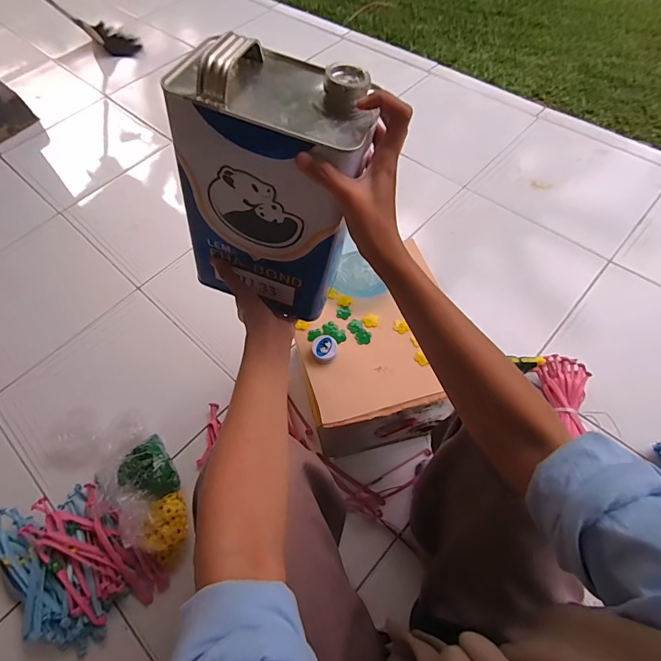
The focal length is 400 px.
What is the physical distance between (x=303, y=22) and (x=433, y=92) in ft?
1.830

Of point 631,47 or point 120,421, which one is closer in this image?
point 120,421

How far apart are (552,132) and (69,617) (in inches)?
60.11

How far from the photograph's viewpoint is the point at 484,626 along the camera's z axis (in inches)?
15.14

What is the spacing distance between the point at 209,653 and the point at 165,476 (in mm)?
554

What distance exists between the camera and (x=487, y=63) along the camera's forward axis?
1.744m

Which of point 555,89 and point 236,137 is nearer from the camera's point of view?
point 236,137

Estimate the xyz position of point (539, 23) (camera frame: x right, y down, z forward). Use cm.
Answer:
(92.4, -135.7, 182.8)

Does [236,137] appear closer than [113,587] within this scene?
Yes

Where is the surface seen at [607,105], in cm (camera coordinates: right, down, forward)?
(105.2, -85.4, 157.3)

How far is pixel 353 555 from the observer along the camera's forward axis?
2.142 ft

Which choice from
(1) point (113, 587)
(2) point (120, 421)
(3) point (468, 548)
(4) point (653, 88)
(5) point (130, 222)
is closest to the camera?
(3) point (468, 548)

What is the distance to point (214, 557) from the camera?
10.29 inches

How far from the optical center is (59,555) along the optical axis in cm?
60.8

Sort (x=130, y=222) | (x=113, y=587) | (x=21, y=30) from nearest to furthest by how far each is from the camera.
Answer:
(x=113, y=587)
(x=130, y=222)
(x=21, y=30)

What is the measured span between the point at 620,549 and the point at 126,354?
86.5cm

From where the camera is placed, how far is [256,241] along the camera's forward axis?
41.4 centimetres

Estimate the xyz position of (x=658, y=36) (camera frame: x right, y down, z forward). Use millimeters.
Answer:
(1357, -1216, 1725)

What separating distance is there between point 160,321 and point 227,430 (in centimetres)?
65.0

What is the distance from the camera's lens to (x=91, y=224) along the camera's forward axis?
106.1 centimetres

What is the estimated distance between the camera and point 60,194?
1411 millimetres

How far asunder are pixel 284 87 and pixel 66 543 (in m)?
0.712

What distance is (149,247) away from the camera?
1012mm
